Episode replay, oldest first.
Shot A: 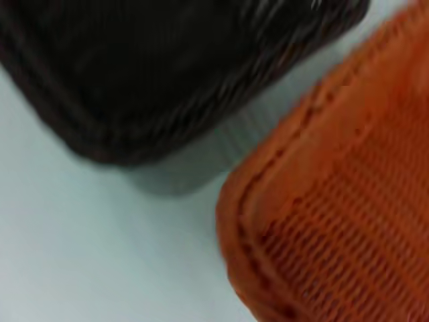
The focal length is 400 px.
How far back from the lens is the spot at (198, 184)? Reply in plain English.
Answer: Estimated at 0.280 m.
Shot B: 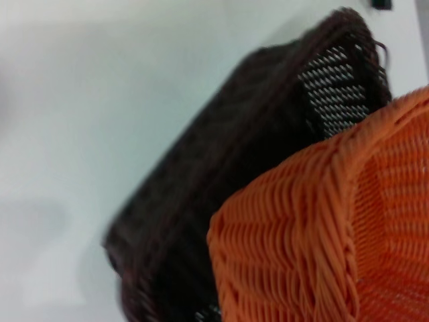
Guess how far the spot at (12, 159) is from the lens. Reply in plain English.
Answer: 0.271 m from the camera.
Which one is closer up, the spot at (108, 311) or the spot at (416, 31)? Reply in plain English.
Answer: The spot at (108, 311) is nearer.
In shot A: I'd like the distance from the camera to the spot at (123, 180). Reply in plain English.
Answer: Roughly 0.268 m from the viewpoint.
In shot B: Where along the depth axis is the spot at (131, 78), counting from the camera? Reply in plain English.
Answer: 0.312 m from the camera.
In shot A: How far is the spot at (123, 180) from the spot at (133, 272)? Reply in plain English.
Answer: I get 0.059 m.
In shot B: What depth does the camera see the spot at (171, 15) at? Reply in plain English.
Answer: 0.330 m, roughly.
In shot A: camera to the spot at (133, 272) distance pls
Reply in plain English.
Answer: Its depth is about 0.255 m.
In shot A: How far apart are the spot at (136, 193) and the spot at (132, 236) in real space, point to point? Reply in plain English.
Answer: 0.028 m
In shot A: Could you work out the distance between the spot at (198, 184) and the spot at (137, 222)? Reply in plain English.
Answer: Estimated: 0.048 m.
